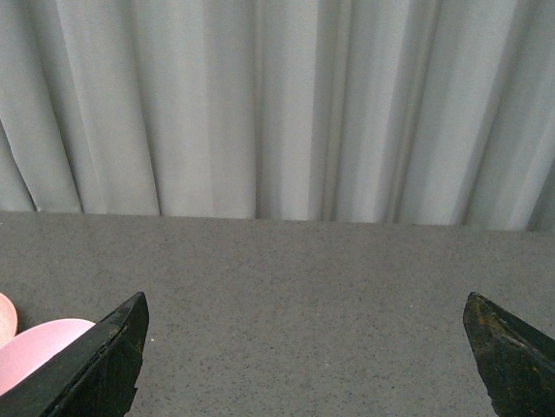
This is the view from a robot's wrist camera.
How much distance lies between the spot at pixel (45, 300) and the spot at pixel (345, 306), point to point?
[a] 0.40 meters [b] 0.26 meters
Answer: a
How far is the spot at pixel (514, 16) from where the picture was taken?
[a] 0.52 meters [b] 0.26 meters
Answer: a
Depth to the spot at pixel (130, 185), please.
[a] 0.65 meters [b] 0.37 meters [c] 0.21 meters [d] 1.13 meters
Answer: a
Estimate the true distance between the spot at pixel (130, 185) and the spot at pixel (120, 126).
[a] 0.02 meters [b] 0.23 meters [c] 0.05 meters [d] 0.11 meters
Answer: d
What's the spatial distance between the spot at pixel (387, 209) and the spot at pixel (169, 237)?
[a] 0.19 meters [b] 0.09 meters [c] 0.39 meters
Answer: c
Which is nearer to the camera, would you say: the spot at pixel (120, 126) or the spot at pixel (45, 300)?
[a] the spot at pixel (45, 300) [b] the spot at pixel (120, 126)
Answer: a
